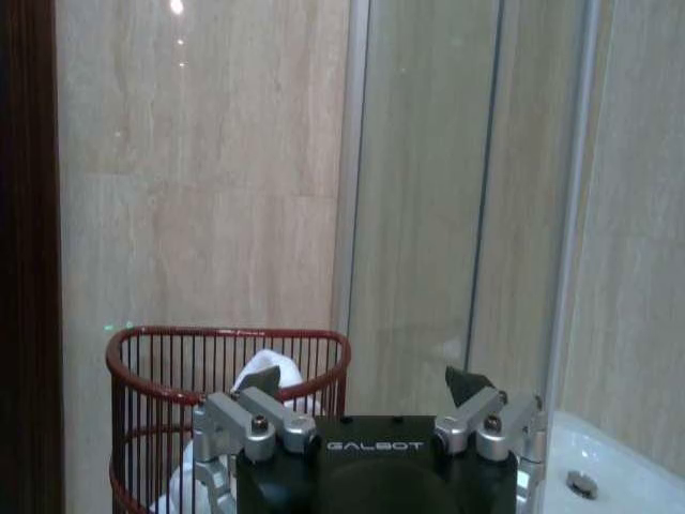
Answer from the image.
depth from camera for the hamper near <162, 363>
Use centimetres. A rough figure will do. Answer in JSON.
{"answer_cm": 65}
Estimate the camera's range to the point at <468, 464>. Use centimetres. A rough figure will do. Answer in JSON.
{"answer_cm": 14}
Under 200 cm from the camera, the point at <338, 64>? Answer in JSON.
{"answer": true}
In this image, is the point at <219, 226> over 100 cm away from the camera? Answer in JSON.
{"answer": false}
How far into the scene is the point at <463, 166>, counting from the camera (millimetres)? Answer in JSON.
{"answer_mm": 486}
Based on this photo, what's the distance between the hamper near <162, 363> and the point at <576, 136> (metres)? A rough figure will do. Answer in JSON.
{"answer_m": 0.70}
